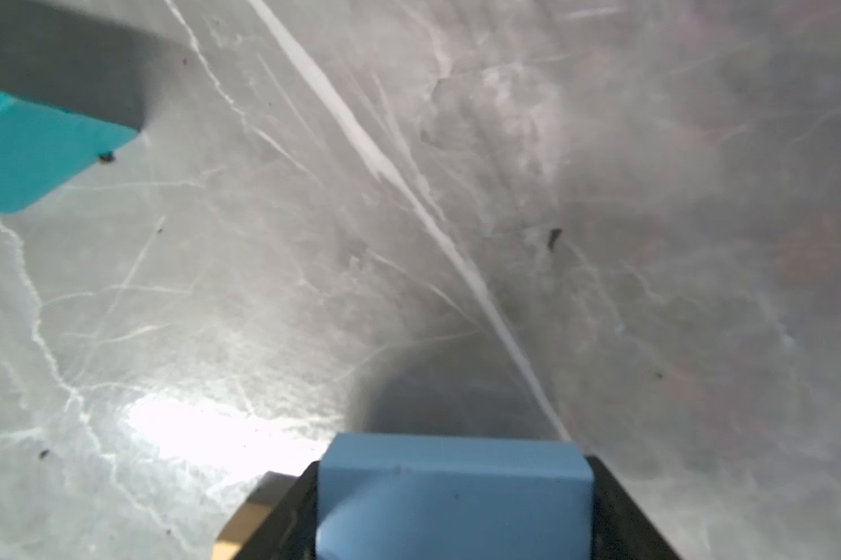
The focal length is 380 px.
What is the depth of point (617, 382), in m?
0.108
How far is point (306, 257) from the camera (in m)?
0.104
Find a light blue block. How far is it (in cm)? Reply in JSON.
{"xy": [452, 518], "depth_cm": 7.4}
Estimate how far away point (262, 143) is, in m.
0.102
